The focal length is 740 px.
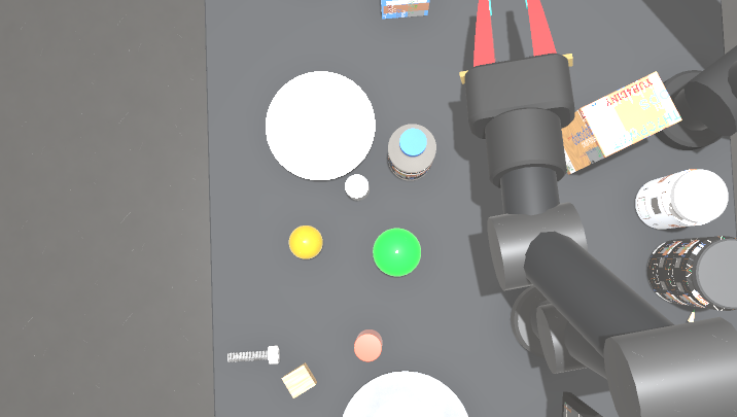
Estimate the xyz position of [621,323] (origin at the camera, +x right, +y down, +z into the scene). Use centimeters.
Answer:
(18.4, 8.4, 54.0)

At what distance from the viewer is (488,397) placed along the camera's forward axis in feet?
3.06

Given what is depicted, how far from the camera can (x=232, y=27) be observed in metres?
0.97

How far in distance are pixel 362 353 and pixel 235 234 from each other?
0.23m

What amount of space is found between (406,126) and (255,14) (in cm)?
27.8

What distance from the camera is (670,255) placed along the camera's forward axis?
86.6 cm

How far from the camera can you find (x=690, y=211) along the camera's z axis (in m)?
0.81

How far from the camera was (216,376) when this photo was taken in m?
0.94

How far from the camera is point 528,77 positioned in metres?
0.73

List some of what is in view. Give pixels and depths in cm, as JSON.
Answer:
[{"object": "block", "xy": [300, 380], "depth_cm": 92.0}, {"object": "bolt", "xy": [256, 355], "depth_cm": 93.0}, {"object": "cylinder", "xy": [367, 345], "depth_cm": 88.6}, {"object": "plate", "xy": [320, 126], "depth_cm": 95.9}]

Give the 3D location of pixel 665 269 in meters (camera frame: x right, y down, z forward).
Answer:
(0.347, 0.071, 0.870)

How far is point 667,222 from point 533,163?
0.887ft

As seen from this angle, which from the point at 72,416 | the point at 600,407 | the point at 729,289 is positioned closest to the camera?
the point at 729,289

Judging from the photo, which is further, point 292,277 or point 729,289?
point 292,277

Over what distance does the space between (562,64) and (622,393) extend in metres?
0.34

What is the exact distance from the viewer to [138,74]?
5.892ft

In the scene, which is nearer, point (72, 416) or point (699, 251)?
point (699, 251)

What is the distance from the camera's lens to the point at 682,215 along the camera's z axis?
816 mm
